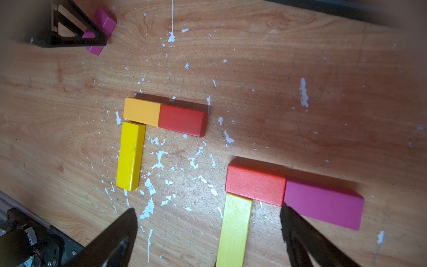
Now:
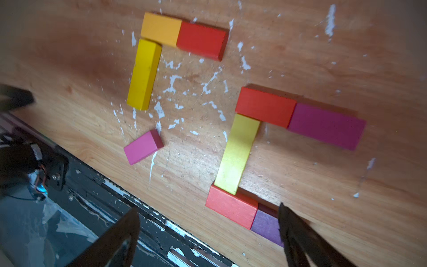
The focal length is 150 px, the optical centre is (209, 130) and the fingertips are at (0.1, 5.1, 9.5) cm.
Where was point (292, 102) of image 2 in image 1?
[281, 180]
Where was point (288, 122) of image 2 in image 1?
[281, 200]
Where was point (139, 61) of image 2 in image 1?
[124, 142]
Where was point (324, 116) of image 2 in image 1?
[318, 193]
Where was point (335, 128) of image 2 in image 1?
[333, 206]
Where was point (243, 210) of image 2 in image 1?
out of view
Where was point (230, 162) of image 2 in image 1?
[229, 245]
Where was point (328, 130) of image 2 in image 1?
[326, 209]
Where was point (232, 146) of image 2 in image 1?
[228, 225]
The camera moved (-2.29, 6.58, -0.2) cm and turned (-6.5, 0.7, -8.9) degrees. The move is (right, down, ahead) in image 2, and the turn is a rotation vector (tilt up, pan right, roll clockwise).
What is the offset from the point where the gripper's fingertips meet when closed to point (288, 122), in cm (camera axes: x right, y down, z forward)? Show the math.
In image 1: (281, 200)
Lens distortion: small
With the camera's turn undone = (281, 200) rotated by (6.5, -0.7, 8.9) degrees = (266, 189)
Shift in y = 189 - 122 = 67 px
Pixels from centre = 189 - 130 = 59 px
Depth = (focal length * move down - pixels from centre * move ahead) / shift = (150 * 6.58 - 59 * (-0.2)) / 67 = (987 - (-11.8)) / 67 = 998.8 / 67 = 14.9 cm
Right of the camera = (x - centre x) * depth / focal length = (288 - 209) * 14.9 / 150 = 7.8 cm
Down from the camera = (y - centre y) * depth / focal length = (122 - 130) * 14.9 / 150 = -0.8 cm
From the fingertips = (right, down, depth) - fingertips = (7.8, -0.8, 14.9) - (0.1, 5.1, 9.5) = (7.7, -5.9, 5.4) cm
Would closing now pinch that exact spot? no
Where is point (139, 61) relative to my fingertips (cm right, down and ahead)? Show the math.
In image 1: (124, 142)
Lens distortion: small, but non-square pixels can throw off triangulation
Estimated depth ≈ 21.5 cm
Right of the camera ≈ -9.9 cm
Down from the camera ≈ -9.3 cm
From the fingertips = (right, down, depth) - fingertips = (-9.9, -9.3, 21.5) - (0.1, 5.1, 9.5) = (-10.0, -14.4, 12.0) cm
Would closing now pinch that exact spot? no
